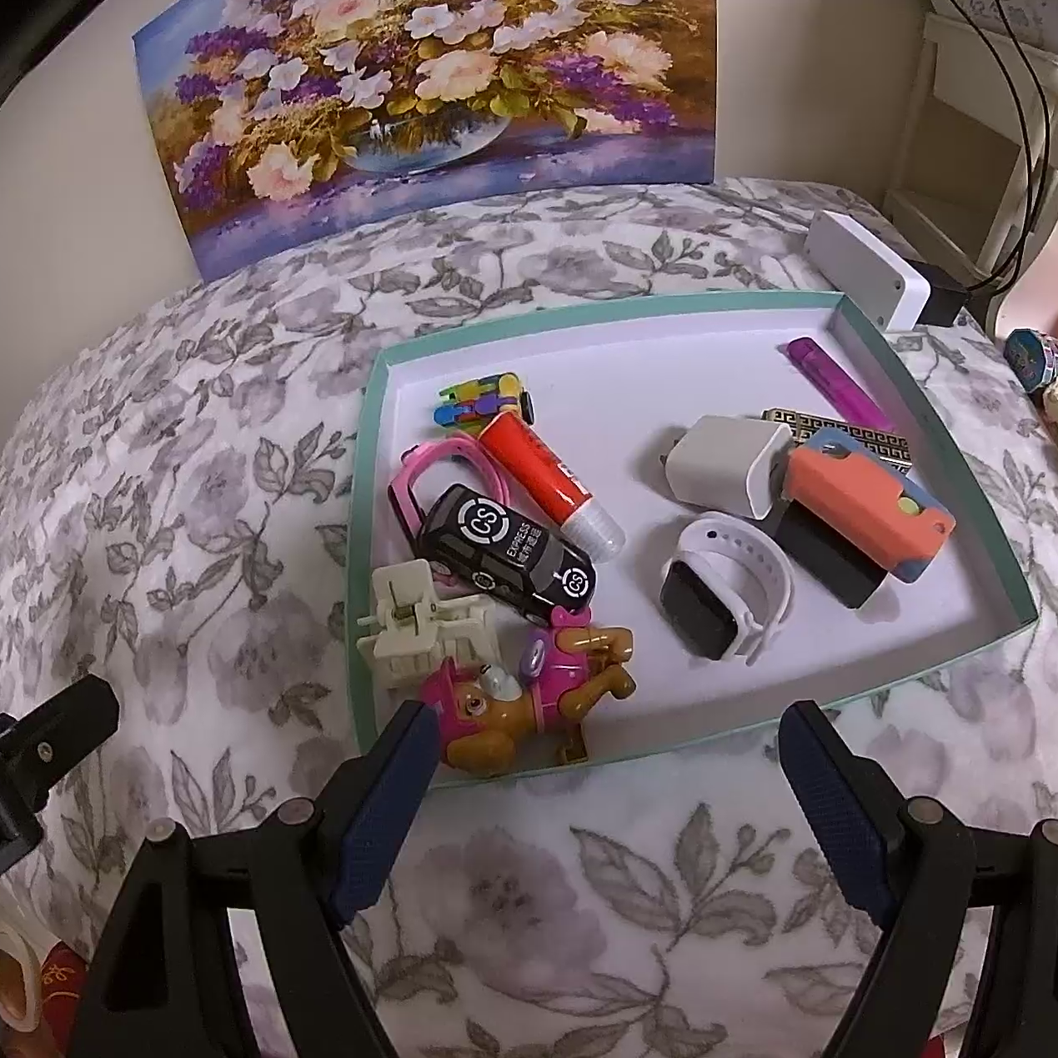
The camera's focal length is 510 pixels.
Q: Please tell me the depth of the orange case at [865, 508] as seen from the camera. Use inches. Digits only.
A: 6.8
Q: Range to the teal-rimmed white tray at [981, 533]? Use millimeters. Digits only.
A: 204
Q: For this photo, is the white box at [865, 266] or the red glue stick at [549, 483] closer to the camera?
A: red glue stick
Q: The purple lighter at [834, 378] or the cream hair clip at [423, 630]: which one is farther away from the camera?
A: purple lighter
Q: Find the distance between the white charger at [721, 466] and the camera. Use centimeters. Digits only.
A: 19.7
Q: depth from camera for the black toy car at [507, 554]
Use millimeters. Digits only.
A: 182
